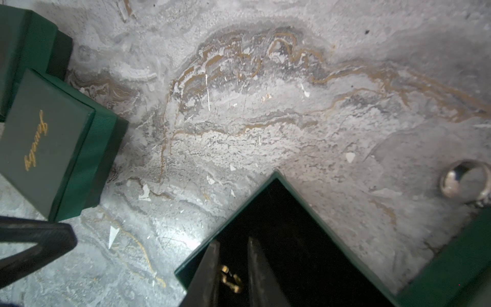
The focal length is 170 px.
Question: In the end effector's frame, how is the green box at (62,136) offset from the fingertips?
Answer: left 12.7 centimetres; up 4.1 centimetres; forward 5.2 centimetres

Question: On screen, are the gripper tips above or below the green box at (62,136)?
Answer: below

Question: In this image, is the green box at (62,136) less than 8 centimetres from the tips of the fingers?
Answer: no

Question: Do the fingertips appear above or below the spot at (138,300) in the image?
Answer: above

